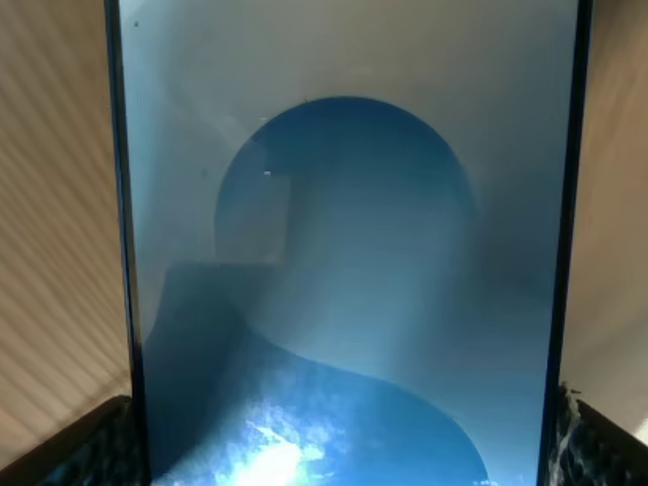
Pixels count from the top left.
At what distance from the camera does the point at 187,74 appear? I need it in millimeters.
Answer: Relative to the camera, the point at 187,74 sits at a depth of 71 millimeters.
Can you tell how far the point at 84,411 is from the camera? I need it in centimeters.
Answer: Looking through the camera, the point at 84,411 is about 22.9 centimeters away.
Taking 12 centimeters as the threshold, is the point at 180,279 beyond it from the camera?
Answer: No.
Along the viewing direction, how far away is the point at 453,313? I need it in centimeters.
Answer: Seen from the camera, the point at 453,313 lies at a depth of 7.8 centimeters.
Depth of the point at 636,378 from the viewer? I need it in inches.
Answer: The depth of the point at 636,378 is 20.6 inches.
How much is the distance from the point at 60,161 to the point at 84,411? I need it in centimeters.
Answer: The segment joining the point at 60,161 and the point at 84,411 has a length of 13.3 centimeters.
